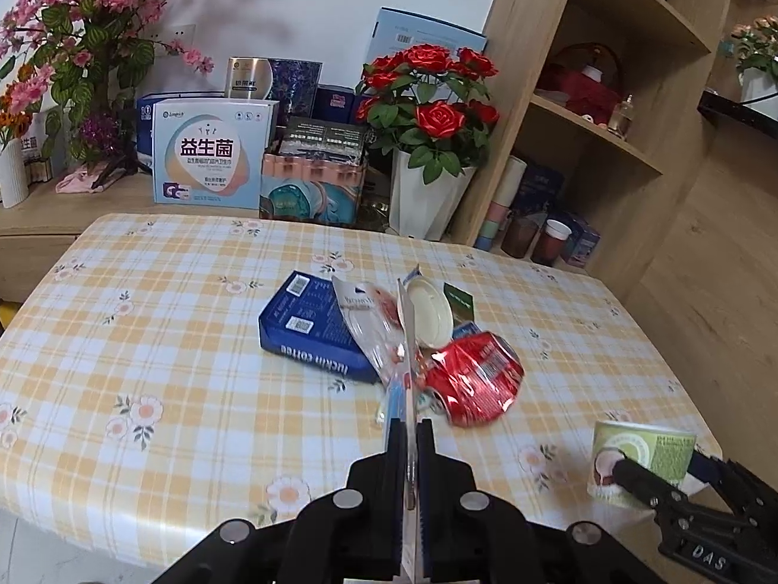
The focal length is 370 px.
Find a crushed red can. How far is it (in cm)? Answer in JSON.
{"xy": [477, 375], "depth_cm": 39.7}
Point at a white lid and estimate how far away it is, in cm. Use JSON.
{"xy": [557, 230], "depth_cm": 81.1}
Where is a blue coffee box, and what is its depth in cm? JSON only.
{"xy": [303, 327], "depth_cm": 39.8}
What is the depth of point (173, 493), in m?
0.251
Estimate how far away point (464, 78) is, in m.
0.541
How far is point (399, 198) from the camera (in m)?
0.720
